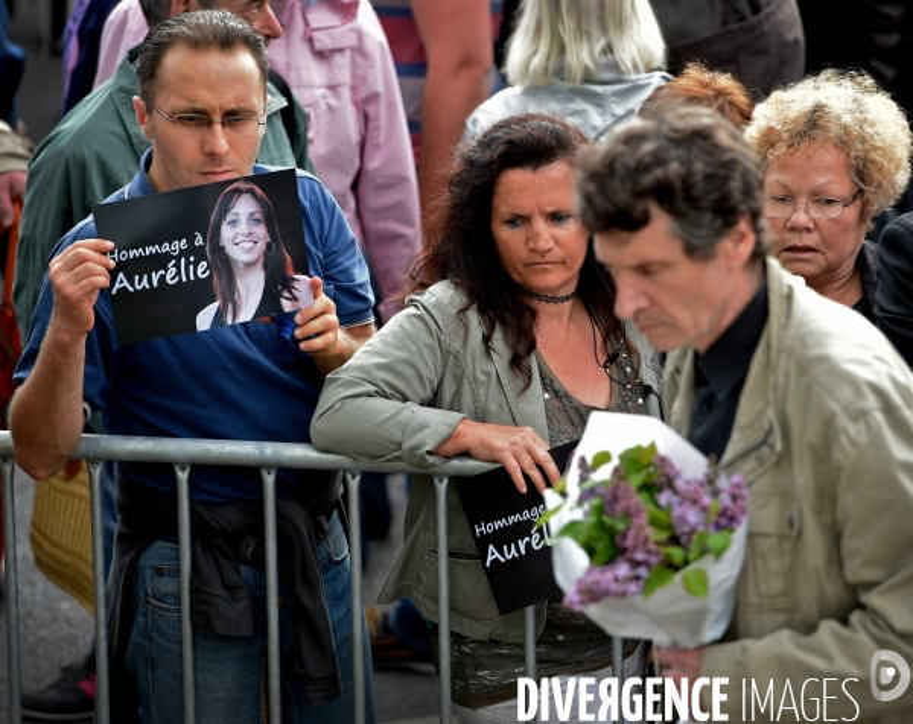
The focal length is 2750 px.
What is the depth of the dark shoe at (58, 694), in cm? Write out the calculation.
Edge pixels: (22, 694), (94, 694)
True size across the view ≈ 25.1 cm
Apparent size = 94 - 22 = 72 px
Depth = focal length × true size / apparent size = 2750 × 25.1 / 72 = 958.7 cm
